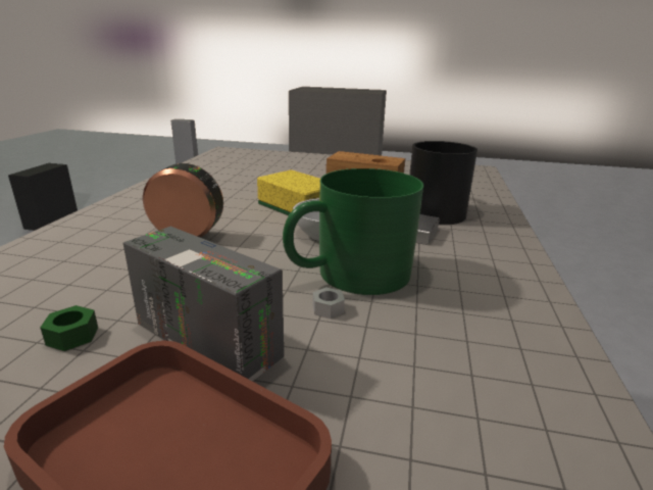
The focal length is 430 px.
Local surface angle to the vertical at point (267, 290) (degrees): 0
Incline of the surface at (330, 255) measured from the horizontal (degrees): 88
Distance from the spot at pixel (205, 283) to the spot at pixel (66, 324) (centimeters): 15
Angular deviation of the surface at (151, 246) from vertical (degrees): 90
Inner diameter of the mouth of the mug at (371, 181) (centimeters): 9
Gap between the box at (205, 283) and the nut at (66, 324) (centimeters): 3
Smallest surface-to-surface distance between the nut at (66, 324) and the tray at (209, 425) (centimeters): 6
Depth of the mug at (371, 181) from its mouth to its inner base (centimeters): 9
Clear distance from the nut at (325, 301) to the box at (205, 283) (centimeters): 6
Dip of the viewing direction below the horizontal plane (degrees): 25
